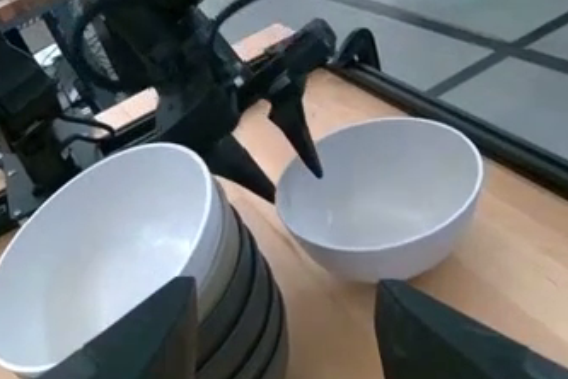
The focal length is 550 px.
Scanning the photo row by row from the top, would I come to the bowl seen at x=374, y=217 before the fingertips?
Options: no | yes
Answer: yes
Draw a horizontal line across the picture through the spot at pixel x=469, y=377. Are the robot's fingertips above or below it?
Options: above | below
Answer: above
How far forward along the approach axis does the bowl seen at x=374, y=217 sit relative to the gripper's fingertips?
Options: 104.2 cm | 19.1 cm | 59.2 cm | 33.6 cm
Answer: 33.6 cm
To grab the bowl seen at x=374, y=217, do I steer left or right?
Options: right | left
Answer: right
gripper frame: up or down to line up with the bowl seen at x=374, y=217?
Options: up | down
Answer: down
